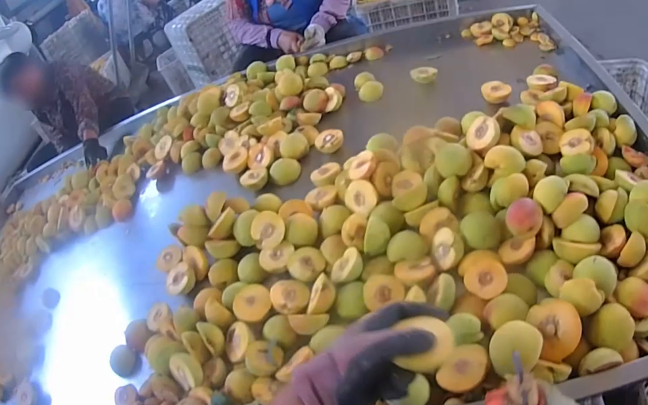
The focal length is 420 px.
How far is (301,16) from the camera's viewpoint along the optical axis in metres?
1.31

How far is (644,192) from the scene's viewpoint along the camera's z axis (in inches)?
18.27

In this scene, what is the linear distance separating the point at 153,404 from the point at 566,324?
62.4cm

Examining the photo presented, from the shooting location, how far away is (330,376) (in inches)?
13.22

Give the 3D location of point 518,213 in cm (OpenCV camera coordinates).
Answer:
(26.9, 1.3, 53.1)

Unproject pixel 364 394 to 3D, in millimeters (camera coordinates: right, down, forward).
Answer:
(32, 172, 341)

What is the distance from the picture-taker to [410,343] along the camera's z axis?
1.115 feet

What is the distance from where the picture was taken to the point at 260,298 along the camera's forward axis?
0.63 meters

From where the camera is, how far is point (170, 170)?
1.11 m

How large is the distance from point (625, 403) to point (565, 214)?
461 mm

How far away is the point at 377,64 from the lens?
112.9 centimetres

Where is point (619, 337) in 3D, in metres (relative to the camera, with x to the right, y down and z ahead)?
(0.341, 0.156, 0.374)

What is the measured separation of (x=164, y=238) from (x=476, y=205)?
2.333 feet

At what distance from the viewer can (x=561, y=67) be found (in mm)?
868

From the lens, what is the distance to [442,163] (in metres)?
0.65
